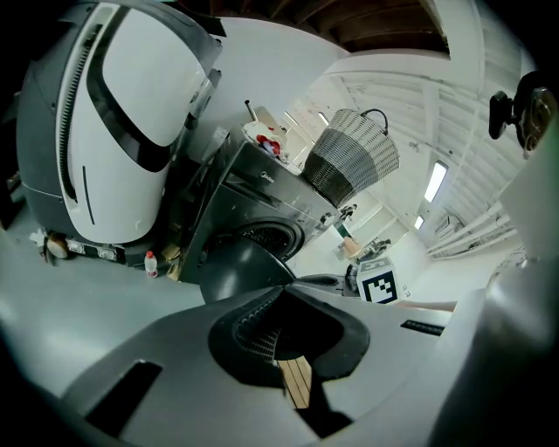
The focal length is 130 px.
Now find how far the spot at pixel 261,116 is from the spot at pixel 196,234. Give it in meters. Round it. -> 1.4
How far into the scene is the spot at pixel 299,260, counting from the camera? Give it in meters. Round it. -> 2.4
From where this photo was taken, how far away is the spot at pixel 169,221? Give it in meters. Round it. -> 0.8
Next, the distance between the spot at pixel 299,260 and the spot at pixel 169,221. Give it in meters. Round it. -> 2.1
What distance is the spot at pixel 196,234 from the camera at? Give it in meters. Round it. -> 0.4
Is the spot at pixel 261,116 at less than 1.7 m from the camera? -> Yep.
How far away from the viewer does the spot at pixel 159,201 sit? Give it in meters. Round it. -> 0.5
